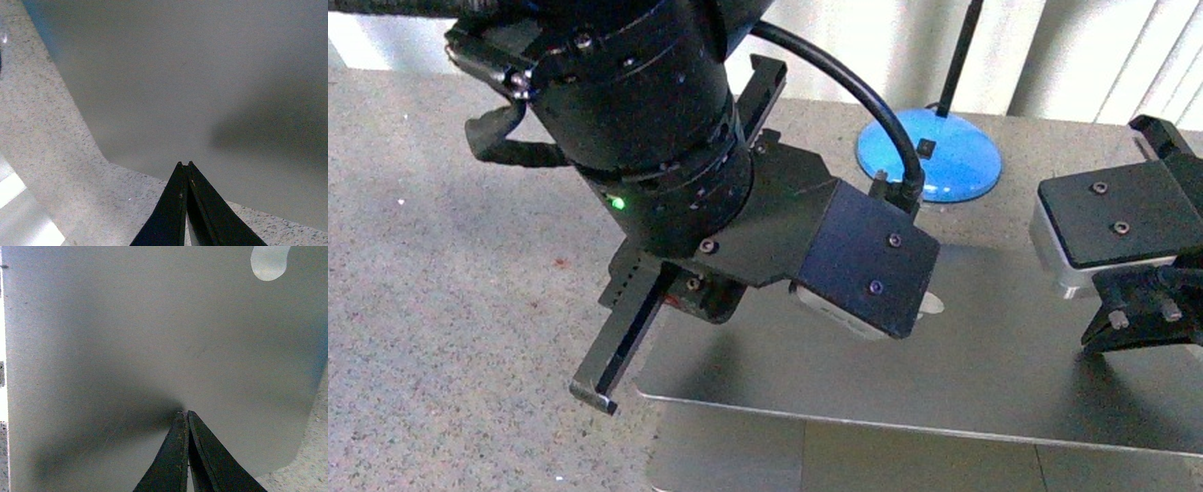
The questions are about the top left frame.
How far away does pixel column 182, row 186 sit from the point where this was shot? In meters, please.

0.080

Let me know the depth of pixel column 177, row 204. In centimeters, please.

7.0

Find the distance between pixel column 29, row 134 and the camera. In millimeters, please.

278

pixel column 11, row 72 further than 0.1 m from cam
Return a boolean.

True

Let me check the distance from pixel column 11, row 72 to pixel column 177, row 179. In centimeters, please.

24.4

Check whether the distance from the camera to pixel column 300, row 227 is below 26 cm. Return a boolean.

True

